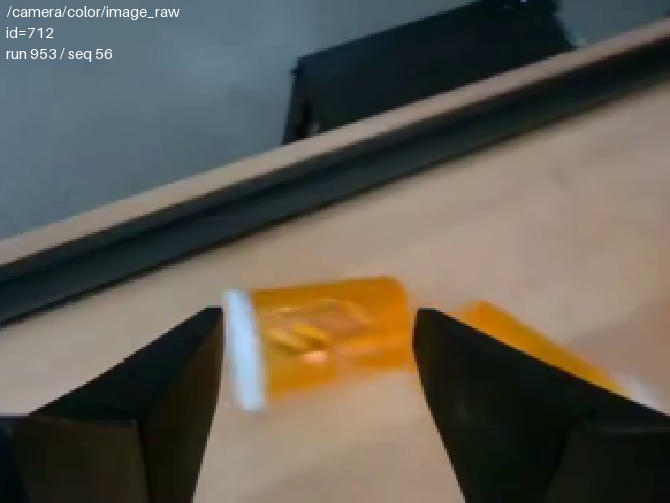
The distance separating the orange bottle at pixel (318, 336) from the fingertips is 4.7 cm.
